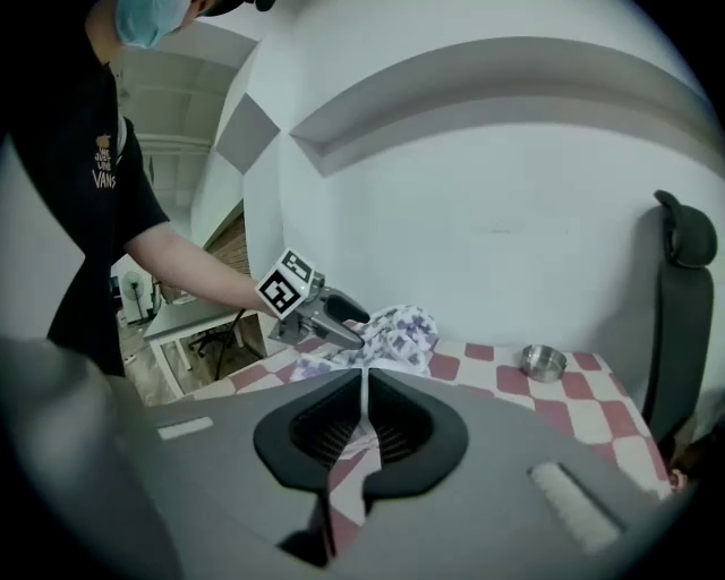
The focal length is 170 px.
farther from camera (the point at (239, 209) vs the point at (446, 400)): The point at (239, 209)
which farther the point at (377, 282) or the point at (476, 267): The point at (377, 282)
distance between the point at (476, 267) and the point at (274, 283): 43.8 cm
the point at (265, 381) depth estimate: 29.1 cm
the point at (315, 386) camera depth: 7.9 cm
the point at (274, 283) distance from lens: 24.4 cm
